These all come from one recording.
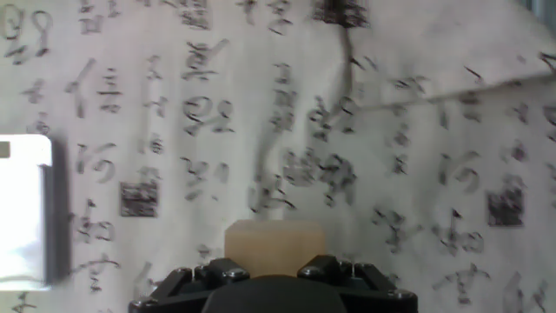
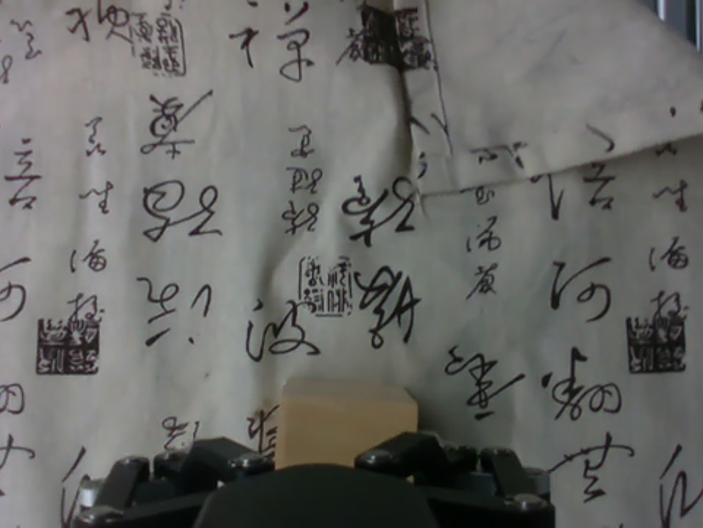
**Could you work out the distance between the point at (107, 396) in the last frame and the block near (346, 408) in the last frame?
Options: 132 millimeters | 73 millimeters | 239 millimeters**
132 millimeters

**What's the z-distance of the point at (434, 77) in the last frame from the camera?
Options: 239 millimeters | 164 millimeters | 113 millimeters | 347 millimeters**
347 millimeters

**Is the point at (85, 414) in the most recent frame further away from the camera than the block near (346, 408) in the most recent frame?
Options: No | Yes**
Yes

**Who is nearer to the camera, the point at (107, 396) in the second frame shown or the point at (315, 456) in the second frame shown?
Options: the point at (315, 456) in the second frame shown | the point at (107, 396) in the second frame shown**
the point at (315, 456) in the second frame shown

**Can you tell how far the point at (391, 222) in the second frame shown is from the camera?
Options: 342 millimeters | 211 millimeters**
342 millimeters

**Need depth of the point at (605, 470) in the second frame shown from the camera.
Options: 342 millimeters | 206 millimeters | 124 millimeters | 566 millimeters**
342 millimeters

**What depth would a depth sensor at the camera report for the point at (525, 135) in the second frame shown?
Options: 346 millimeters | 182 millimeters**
346 millimeters

